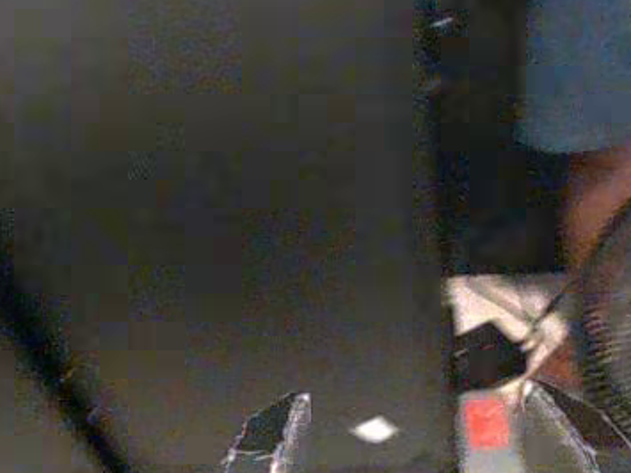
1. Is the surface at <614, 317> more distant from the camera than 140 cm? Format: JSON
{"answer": false}
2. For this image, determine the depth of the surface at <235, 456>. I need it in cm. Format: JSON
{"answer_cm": 9.2}
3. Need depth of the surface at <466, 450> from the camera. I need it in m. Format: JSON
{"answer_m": 0.902}
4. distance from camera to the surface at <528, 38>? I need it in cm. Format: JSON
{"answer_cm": 73.7}
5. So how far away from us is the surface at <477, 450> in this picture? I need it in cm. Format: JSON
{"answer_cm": 90.0}
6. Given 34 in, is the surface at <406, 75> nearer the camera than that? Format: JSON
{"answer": true}
